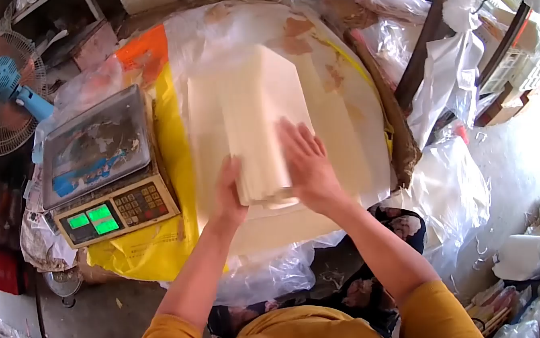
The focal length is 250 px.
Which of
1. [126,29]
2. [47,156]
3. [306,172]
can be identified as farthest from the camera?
[126,29]

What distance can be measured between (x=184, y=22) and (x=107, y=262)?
768 millimetres

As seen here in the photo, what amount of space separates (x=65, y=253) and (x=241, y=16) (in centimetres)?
93.2

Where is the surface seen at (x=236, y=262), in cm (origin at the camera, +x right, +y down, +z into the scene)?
(-6.4, 19.0, 47.4)

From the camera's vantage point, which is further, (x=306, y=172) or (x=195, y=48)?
(x=195, y=48)

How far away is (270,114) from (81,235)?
0.514 metres

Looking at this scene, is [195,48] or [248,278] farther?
[195,48]

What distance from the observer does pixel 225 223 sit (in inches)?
15.08

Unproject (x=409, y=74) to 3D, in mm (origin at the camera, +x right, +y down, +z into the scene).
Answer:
(316, -199, 458)

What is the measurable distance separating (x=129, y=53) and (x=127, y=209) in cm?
58.0

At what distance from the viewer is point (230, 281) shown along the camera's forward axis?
1.515 feet

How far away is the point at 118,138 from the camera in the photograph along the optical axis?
0.465 meters

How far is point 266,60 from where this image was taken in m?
0.385

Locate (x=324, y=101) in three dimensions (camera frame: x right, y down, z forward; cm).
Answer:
(12.8, -15.3, 55.1)

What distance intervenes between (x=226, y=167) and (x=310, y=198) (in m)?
0.145

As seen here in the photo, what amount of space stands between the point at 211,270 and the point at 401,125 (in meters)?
0.461

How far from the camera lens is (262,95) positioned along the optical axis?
0.367m

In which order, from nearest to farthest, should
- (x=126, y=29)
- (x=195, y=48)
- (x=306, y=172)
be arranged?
(x=306, y=172) < (x=195, y=48) < (x=126, y=29)

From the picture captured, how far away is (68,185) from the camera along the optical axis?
427 millimetres

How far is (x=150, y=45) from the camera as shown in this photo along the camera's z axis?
695 millimetres

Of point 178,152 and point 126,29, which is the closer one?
point 178,152

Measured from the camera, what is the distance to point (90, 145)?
46.3 cm

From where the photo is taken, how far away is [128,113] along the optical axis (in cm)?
48.3
